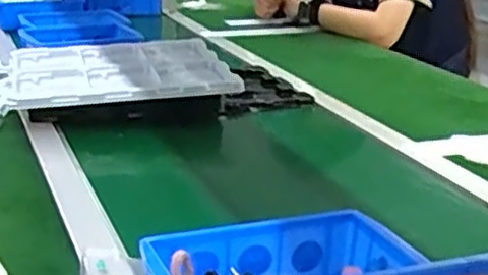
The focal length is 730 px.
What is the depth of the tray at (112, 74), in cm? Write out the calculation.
Endpoints: (9, 93), (242, 79)
Physical size ~ 36.2 cm
Size in pixels = sqrt((242 - 9)**2 + (93 - 79)**2) = 233 px
Depth = focal length * physical size / size in pixels = 730 * 36.2 / 233 = 113.4 cm
